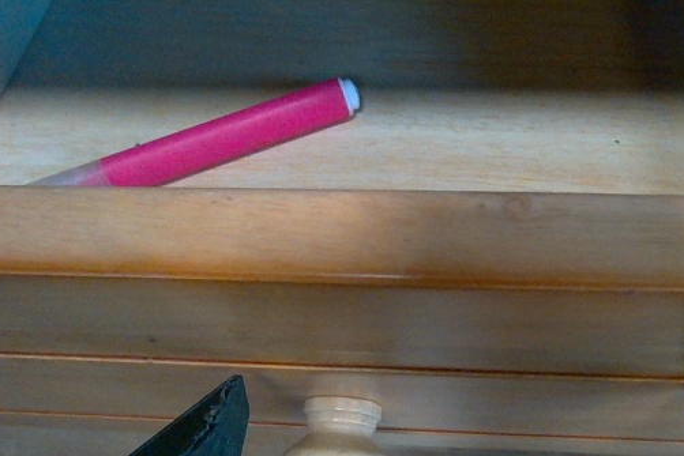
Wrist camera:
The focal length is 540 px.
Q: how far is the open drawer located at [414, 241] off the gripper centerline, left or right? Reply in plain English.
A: Around 0.8 centimetres to the left.
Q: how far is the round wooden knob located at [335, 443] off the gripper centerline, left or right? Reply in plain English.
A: Around 2.3 centimetres to the left.
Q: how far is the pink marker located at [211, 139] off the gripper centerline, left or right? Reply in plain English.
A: Around 7.5 centimetres to the left.
